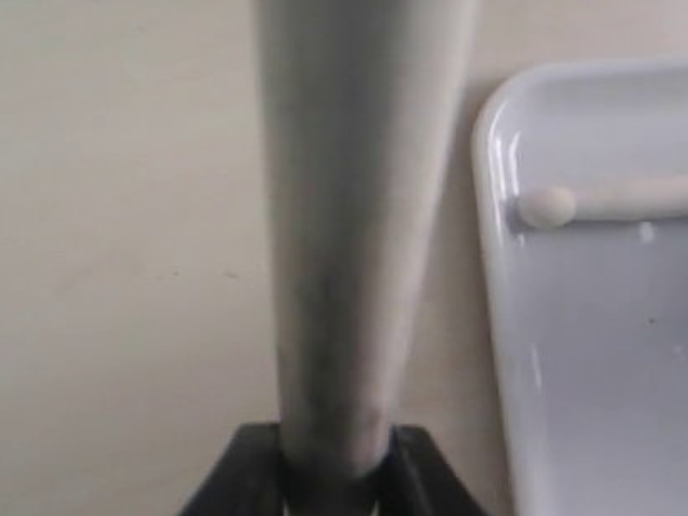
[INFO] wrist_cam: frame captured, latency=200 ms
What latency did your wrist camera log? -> 200 ms
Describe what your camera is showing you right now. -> A blurry grey, roughly cylindrical object fills the middle of the view from the top down, with dark shapes around its lower end. On the right, a shiny white tray with rounded corners holds a pale rod with a rounded end. Both are seen against a plain, light-coloured surface with a few small marks.
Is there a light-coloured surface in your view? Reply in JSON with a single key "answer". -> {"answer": "yes"}
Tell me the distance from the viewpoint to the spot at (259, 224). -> Roughly 27cm from the viewpoint.
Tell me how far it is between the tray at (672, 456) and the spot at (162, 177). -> Roughly 20cm in a straight line.
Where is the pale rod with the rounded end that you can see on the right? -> It is lying in the white tray.
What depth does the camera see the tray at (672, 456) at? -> I'd say 30cm.
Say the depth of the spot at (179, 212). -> Depth: 27cm.
